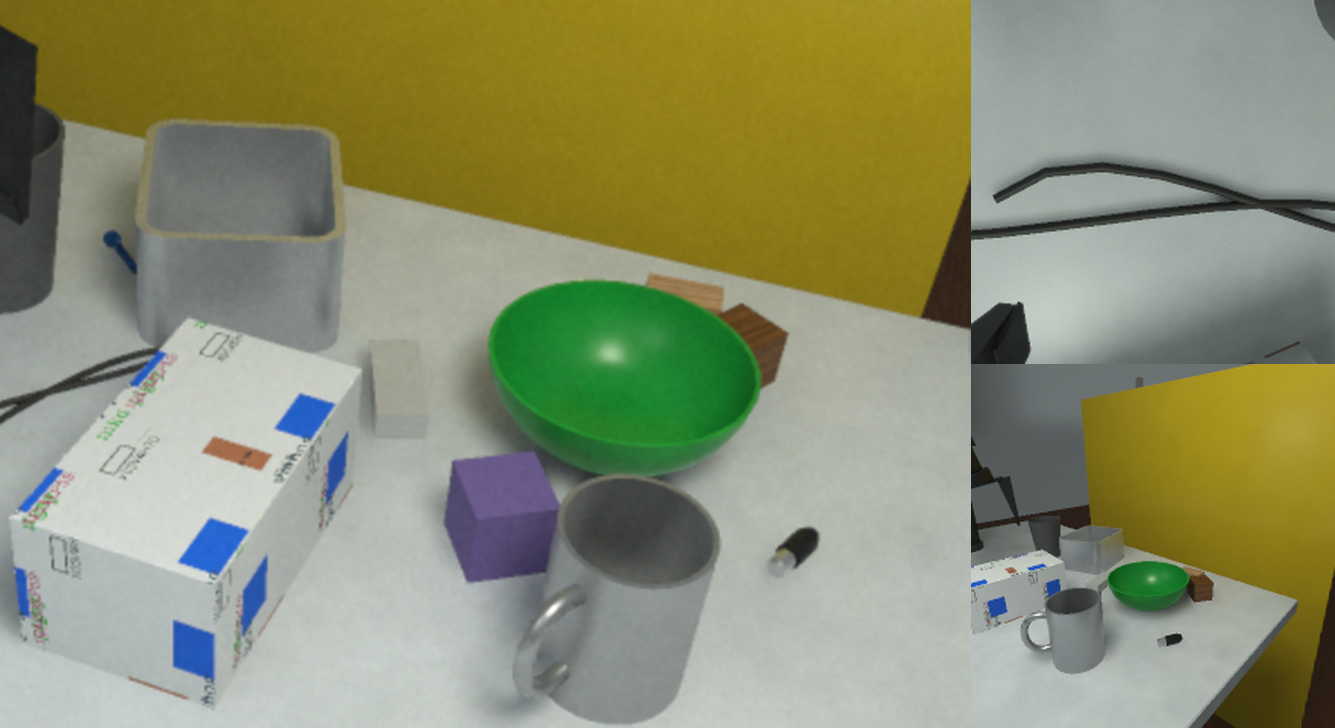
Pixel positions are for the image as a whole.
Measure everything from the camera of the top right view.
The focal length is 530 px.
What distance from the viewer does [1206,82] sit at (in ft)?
0.767

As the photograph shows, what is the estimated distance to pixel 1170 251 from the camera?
254mm

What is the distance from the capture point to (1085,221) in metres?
0.239

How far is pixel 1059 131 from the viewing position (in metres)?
0.230

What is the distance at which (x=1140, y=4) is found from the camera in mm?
220

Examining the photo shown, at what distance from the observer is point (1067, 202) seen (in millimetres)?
239

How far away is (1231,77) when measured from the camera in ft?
0.771
